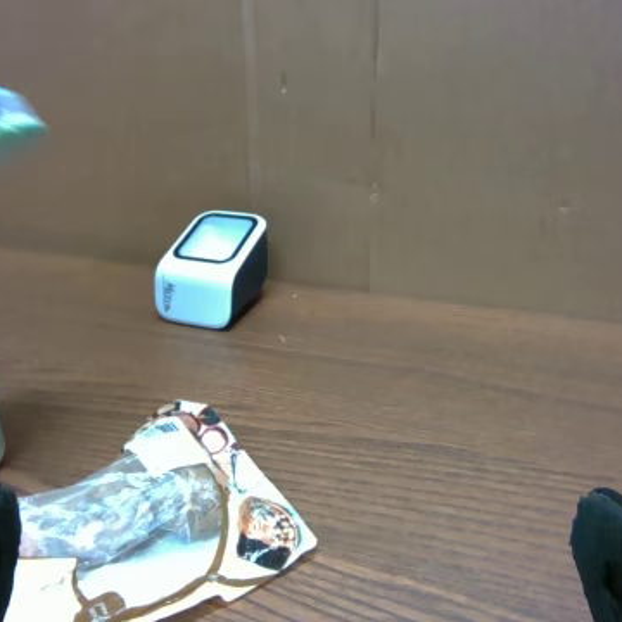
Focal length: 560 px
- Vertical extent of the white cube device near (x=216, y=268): 9 centimeters
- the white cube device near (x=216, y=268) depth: 56 centimeters
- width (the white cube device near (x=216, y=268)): 12 centimeters
